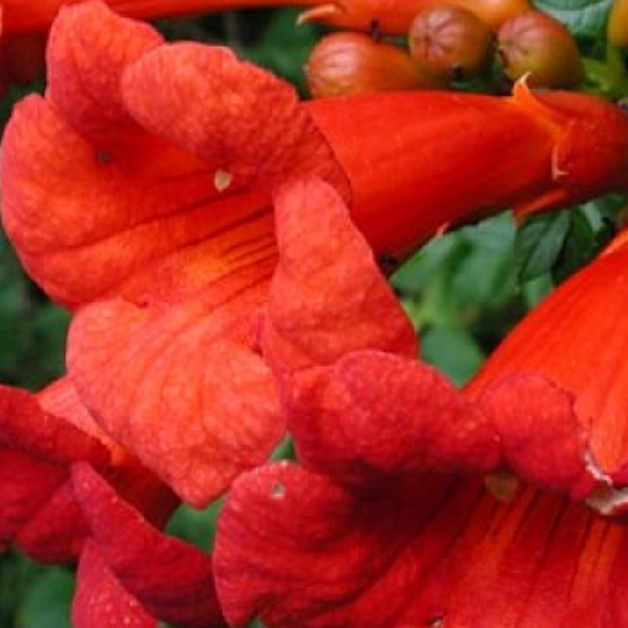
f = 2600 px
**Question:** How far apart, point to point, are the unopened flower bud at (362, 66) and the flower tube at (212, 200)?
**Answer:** 0.9 inches

